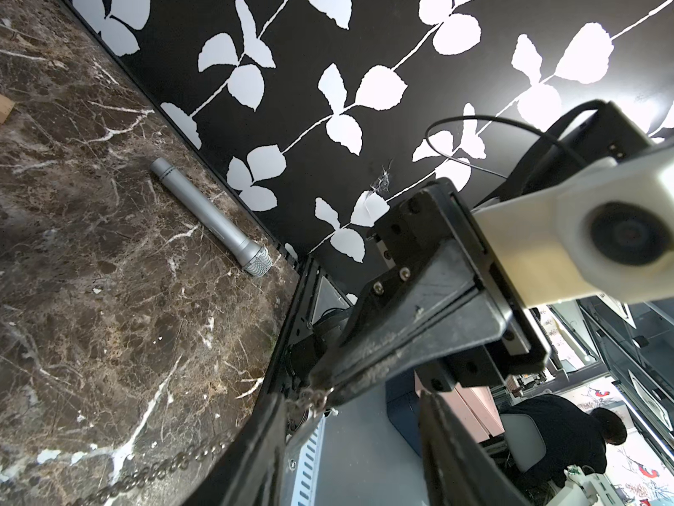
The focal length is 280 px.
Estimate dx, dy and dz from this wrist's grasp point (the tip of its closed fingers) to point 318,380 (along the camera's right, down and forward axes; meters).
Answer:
(-0.011, -0.007, 0.002)

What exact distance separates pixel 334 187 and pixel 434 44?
0.340 meters

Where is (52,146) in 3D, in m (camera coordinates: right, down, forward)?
(-0.335, -0.118, 0.349)

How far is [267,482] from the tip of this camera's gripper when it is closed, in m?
0.031

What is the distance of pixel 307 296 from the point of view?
62.5 cm

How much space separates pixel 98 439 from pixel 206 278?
0.706ft

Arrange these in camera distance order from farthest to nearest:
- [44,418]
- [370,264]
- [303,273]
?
[370,264]
[303,273]
[44,418]

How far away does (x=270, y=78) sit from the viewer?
58.2cm

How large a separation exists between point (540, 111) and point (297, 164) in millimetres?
540

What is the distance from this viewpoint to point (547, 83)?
21.60 inches

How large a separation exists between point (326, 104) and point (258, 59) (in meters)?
0.153

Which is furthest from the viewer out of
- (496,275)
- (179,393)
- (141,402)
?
(179,393)

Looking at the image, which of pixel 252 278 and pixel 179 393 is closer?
pixel 179 393

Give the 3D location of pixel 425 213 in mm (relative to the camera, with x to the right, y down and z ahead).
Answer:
(41, -17, 128)

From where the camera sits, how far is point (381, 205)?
69.1 centimetres

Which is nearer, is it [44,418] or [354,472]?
[44,418]

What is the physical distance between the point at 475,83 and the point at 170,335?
2.215ft

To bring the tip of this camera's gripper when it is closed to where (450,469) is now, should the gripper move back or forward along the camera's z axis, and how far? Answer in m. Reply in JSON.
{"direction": "back", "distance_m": 0.031}

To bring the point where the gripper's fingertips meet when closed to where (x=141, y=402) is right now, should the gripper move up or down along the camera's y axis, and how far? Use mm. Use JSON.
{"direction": "down", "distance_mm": 91}

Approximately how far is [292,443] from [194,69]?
0.690m

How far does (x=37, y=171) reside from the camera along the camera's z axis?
323mm

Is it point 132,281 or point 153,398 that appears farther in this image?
point 132,281

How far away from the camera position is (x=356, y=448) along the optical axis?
1.722 ft

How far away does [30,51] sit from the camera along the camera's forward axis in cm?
38.7

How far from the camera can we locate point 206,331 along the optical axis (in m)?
0.395

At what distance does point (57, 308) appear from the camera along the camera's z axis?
27.9cm

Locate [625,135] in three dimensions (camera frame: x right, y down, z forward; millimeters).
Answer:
(136, -52, 124)
